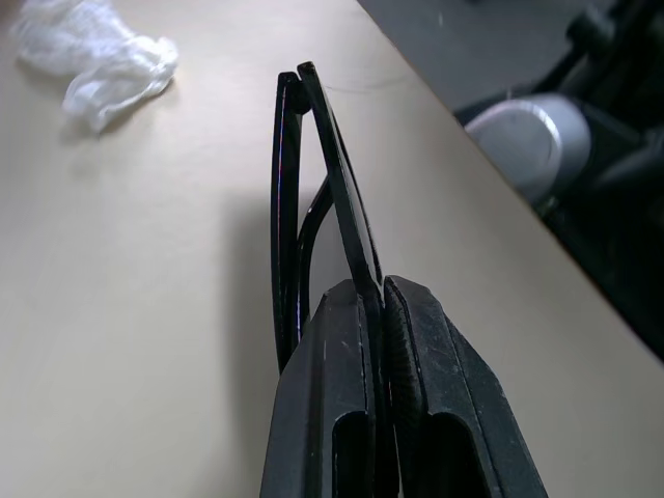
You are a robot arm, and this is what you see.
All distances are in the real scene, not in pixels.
[INFO] Euclidean distance the spot at (169, 283) to the spot at (82, 173): 2.2 inches
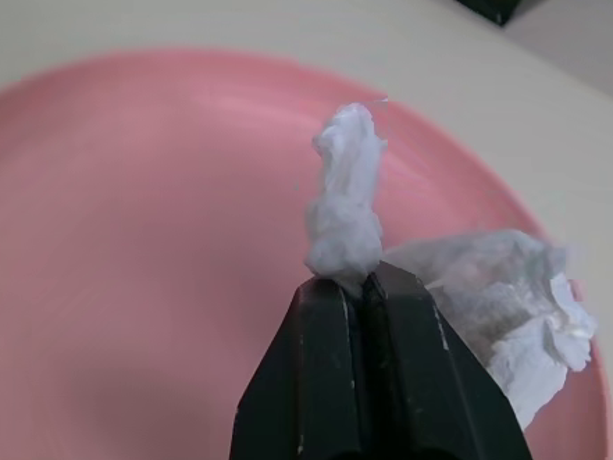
[INFO] Euclidean distance the crumpled white tissue near (348, 202) to the spot at (104, 378): 3.4 inches
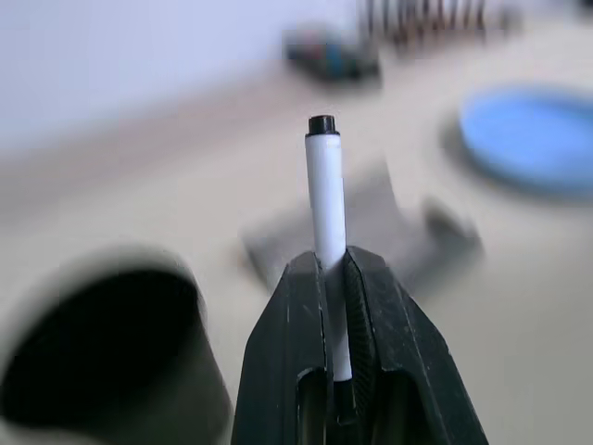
[INFO] Euclidean distance the spot at (432, 223) to the white marker near (325, 194): 10.2 inches
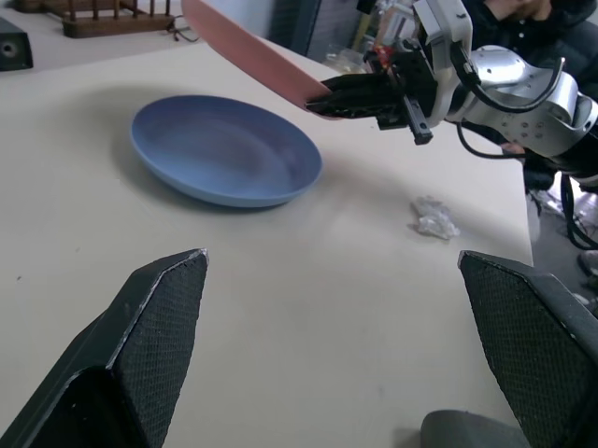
[INFO] Euclidean distance the spot at (474, 263) to the blue plate near (224, 148): 13.2 inches
